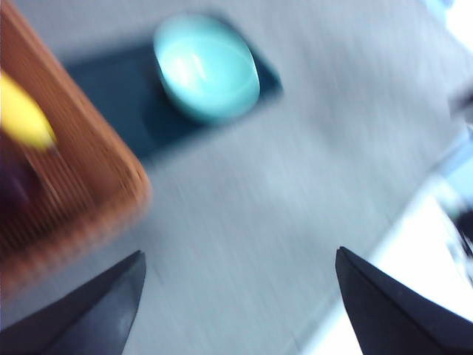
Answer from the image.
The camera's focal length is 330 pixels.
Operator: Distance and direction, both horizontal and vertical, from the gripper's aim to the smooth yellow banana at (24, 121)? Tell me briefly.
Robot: Just 0.192m to the left and 0.014m up.
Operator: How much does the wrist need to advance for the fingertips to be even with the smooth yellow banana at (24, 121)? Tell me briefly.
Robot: 0.189m along the approach axis.
